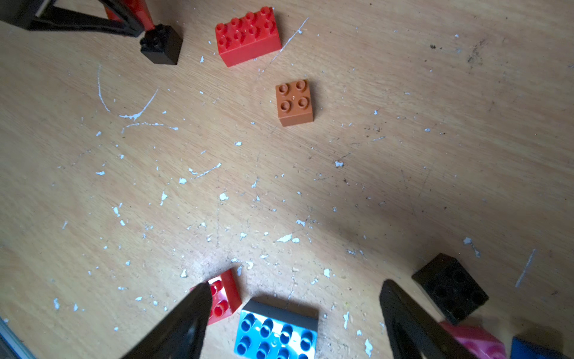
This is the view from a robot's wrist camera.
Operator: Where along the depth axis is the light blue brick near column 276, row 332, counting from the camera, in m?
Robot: 0.158 meters
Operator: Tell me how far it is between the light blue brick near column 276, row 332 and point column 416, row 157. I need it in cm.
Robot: 18.0 centimeters
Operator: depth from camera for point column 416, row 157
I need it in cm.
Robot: 17.9 centimeters
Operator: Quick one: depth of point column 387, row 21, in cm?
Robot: 20.3 centimeters
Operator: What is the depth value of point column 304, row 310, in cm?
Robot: 17.5 centimeters
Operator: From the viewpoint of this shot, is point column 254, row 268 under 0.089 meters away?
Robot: No
